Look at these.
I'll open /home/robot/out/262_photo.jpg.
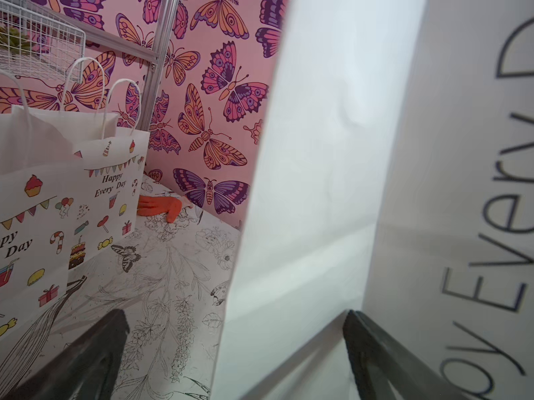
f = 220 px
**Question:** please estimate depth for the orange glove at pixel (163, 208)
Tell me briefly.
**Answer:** Looks like 69.8 centimetres.

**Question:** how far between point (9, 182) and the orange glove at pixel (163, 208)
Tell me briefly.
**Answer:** Close to 49.9 centimetres.

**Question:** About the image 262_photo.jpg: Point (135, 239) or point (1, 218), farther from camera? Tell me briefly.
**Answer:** Point (135, 239), I'd say.

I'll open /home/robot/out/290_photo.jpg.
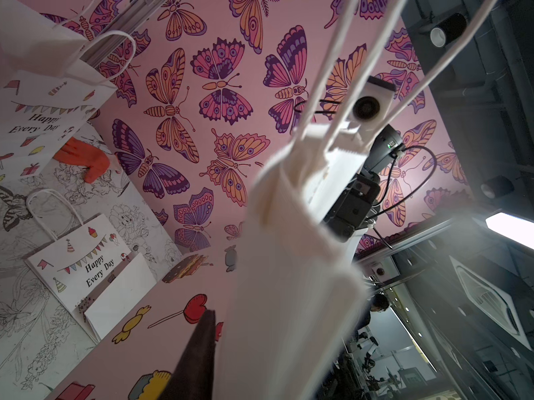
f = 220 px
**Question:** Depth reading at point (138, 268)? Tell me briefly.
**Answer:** It's roughly 54.3 centimetres from the lens.

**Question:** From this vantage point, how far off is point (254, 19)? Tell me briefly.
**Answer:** Roughly 62.8 centimetres from the viewpoint.

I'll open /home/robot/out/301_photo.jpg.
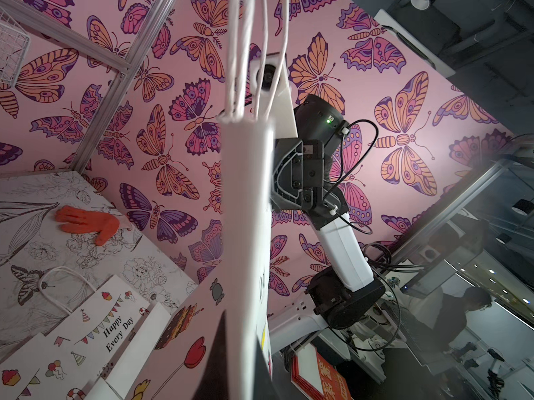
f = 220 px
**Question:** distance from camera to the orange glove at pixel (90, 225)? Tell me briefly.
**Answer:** That's 60.3 centimetres.

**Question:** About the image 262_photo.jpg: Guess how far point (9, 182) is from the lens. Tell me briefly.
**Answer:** It's 20.6 centimetres away.

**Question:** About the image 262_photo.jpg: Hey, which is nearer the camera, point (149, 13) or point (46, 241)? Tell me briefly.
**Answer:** The closer one is point (46, 241).

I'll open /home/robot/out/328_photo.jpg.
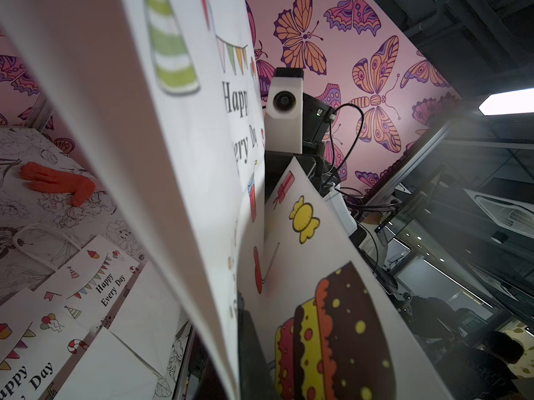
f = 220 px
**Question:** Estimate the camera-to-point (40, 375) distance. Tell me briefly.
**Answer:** The depth is 27.5 centimetres.

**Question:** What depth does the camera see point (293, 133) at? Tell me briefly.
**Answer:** About 24.2 centimetres.

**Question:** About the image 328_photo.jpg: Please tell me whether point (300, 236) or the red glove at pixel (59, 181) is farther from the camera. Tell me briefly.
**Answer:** The red glove at pixel (59, 181) is further away.

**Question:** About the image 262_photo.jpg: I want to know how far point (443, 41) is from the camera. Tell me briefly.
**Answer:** 7.4 centimetres or so.

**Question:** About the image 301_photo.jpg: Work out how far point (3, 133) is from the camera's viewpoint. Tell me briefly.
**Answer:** 48.1 centimetres or so.

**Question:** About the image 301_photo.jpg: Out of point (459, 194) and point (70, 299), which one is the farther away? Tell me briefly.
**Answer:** Point (459, 194) is further away.

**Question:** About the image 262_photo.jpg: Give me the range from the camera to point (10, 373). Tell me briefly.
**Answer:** About 26.7 centimetres from the camera.

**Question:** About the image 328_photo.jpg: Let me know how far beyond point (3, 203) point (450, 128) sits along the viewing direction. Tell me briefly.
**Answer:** About 37.2 centimetres.

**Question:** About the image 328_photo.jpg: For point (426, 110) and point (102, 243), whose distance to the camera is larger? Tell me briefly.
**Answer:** Probably point (426, 110).

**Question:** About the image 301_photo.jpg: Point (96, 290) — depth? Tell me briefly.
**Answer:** Approximately 49.7 centimetres.

